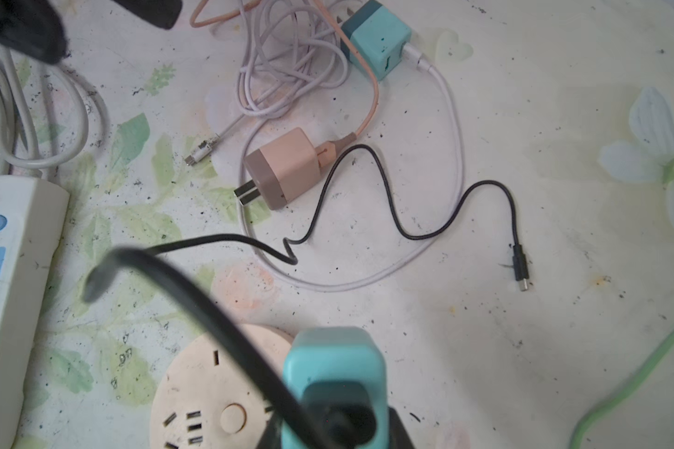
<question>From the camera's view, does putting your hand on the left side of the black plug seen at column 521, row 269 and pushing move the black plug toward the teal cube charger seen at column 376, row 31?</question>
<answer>no</answer>
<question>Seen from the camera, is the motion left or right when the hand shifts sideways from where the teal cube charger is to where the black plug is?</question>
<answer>right</answer>
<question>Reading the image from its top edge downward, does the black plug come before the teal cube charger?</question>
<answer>no</answer>
